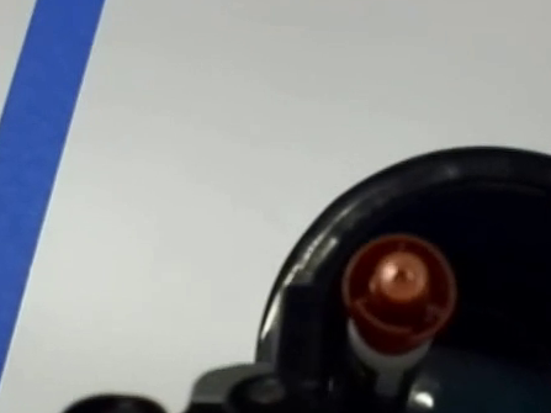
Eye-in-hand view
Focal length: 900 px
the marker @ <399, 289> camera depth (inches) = 5.8
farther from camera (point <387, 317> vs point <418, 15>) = point <418, 15>
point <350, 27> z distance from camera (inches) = 12.5
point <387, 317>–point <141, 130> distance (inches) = 6.9
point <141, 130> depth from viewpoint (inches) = 12.1
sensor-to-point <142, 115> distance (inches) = 12.2
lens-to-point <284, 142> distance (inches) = 12.0
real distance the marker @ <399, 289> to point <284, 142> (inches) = 6.3
